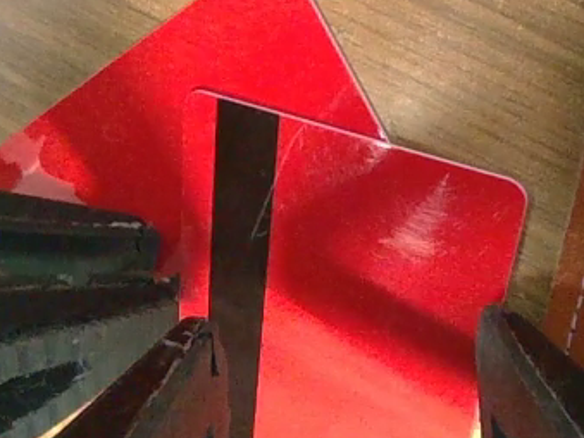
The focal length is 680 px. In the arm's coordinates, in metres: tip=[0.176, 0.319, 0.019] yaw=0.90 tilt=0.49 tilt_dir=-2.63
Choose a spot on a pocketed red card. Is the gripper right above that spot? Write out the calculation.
Pocketed red card: pixel (348, 256)
Where the gripper would land: (377, 321)
Error right in the picture ≈ -0.004 m
Error up in the picture ≈ 0.010 m
Picture right, in the arm's axes = (cos(yaw), sin(yaw)) = (cos(0.90), sin(0.90)) = (0.622, 0.783)
Picture up, in the arm's axes = (-sin(yaw), cos(yaw)) = (-0.783, 0.622)
Move = error right * picture right + error up * picture up = -0.004 * (0.622, 0.783) + 0.010 * (-0.783, 0.622) = (-0.010, 0.003) m
Target = tip + move = (0.176, 0.319) + (-0.010, 0.003) = (0.166, 0.322) m
Length of the move = sqrt((-0.010)^2 + 0.003^2) = 0.010 m
Lined up (within 0.02 m)? 0.010 < 0.02, so yes
